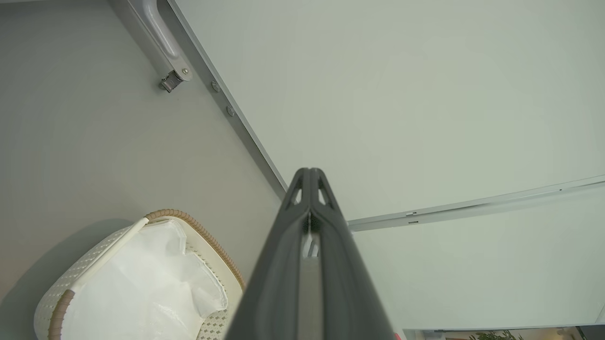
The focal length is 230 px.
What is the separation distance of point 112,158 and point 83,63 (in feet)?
0.646

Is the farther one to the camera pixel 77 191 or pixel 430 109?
pixel 430 109

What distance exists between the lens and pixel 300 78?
636mm

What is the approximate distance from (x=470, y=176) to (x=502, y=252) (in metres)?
0.435

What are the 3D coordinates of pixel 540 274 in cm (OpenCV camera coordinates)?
(98.5, 47.0, 89.9)

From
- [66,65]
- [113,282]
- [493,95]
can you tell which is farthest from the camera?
[493,95]

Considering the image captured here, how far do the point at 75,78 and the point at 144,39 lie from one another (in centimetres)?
21.7

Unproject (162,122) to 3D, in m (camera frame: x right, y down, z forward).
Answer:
(-0.347, -0.099, 0.561)

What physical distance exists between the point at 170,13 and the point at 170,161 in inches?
16.78

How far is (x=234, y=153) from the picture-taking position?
2.544 feet

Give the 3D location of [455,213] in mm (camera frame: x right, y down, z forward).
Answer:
(544, 186, 815)

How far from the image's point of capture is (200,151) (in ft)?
2.119

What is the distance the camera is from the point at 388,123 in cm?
66.6

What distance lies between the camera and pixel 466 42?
1.671 ft

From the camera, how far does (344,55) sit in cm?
58.1

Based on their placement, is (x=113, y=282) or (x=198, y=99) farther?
(x=198, y=99)

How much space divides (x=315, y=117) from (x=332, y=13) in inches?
10.61

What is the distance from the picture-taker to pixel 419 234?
0.907m

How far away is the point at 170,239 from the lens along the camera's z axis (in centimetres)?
41.0

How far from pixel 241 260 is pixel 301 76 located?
0.564 meters

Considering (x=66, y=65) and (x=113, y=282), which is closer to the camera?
(x=113, y=282)

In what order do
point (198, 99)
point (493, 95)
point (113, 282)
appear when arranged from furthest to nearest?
1. point (198, 99)
2. point (493, 95)
3. point (113, 282)

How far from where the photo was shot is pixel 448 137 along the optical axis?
25.74 inches
